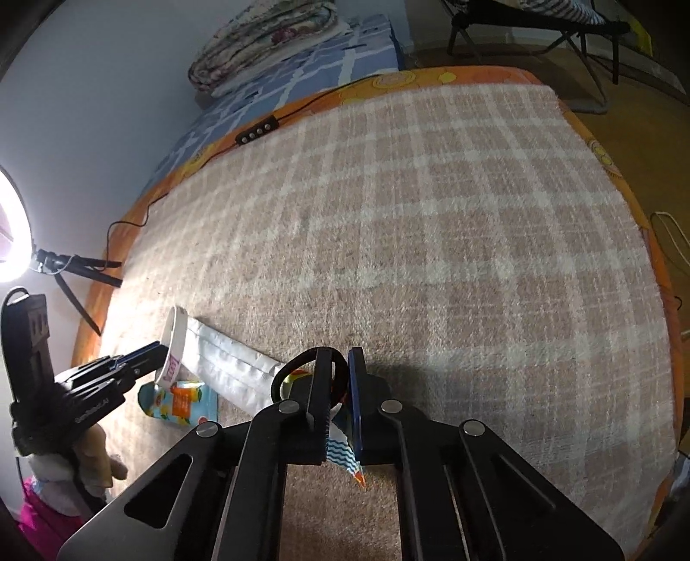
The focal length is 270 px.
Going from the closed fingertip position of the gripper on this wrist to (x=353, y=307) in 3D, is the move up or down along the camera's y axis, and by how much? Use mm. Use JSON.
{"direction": "up", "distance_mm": 25}

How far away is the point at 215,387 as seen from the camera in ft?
0.497

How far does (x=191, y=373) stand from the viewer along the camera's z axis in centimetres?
17.8

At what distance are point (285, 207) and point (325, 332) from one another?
11.8 cm

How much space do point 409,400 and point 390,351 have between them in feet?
0.088

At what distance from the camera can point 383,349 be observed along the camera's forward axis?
13.2cm

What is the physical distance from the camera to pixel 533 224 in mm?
124

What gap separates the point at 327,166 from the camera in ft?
0.703

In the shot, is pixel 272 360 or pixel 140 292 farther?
pixel 140 292

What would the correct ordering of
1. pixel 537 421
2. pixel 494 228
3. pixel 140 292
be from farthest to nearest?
1. pixel 140 292
2. pixel 494 228
3. pixel 537 421

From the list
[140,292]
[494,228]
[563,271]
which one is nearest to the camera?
[563,271]

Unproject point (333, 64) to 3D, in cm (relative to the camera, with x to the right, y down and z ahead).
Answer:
(-1.4, -51.1, 45.1)

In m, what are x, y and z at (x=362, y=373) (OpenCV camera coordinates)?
(0.009, 0.033, 0.096)

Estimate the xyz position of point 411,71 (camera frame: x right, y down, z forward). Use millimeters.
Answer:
(103, -305, 275)

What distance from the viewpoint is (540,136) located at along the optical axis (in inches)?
5.64

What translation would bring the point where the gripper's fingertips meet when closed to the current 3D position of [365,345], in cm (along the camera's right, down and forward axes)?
(1.3, -0.6, 0.8)

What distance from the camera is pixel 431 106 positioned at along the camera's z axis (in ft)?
0.644

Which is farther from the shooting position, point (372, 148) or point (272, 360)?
point (372, 148)

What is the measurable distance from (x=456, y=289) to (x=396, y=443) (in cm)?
9.0

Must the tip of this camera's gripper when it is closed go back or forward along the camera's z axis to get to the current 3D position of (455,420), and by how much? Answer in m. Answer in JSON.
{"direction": "back", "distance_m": 0.026}

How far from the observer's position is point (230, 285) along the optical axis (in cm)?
20.0

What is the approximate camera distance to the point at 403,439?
0.203 feet

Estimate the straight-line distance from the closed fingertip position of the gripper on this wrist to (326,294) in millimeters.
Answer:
45

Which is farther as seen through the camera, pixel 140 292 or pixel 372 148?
pixel 140 292

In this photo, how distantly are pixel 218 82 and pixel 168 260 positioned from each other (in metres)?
1.088

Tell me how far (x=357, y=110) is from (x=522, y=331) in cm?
24.7

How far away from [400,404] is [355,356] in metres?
0.034
